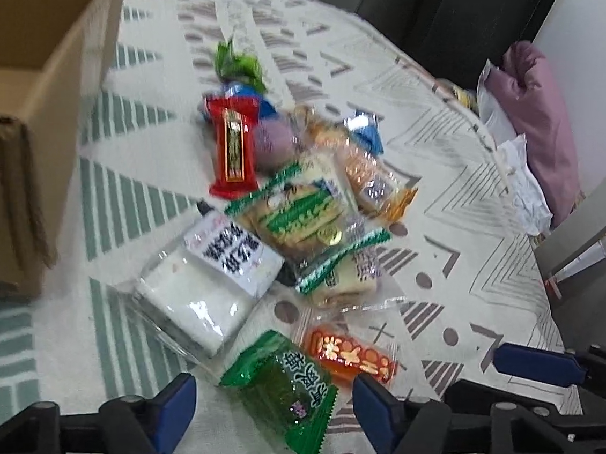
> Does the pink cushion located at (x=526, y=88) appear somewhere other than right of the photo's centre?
No.
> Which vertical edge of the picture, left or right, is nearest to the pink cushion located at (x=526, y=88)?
Right.
